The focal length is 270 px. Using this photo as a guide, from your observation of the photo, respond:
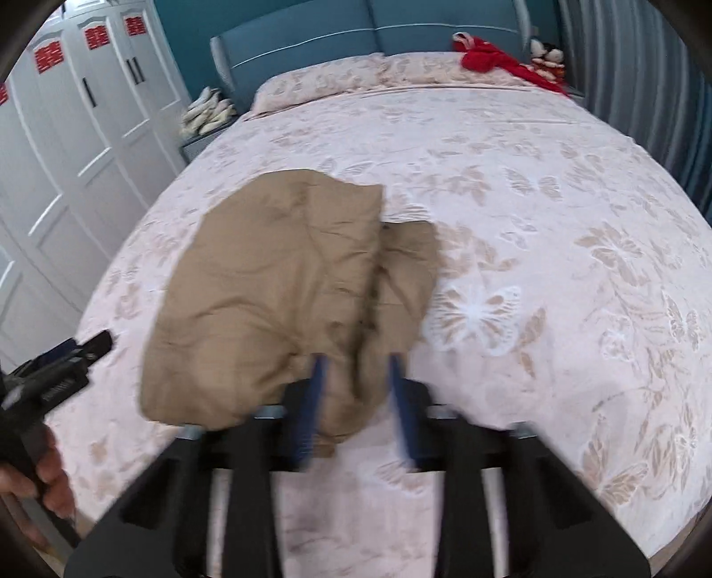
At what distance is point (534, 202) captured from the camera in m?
0.36

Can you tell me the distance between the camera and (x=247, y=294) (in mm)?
214

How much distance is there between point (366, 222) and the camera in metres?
0.24

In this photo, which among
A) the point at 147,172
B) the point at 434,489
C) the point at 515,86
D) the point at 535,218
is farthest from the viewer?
the point at 147,172

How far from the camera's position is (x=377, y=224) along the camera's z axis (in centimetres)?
24.9

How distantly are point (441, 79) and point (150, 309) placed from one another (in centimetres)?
133.9

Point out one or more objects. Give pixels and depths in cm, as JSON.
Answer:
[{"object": "garment", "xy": [276, 293], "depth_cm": 21.5}]

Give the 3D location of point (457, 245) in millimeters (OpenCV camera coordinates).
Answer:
(129, -54, 330)

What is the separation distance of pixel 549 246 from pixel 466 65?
45.56 inches

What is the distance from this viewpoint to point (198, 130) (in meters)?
1.37

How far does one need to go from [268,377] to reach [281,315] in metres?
0.05

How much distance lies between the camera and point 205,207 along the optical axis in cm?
56.5

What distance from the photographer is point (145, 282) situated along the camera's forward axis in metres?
0.44

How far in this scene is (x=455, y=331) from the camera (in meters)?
0.26

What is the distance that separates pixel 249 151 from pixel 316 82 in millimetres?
589

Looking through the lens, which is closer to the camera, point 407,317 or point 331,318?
point 331,318

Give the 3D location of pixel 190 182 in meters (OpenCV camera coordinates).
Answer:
(-0.539, -0.343, 0.723)

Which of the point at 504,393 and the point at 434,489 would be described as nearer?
the point at 434,489
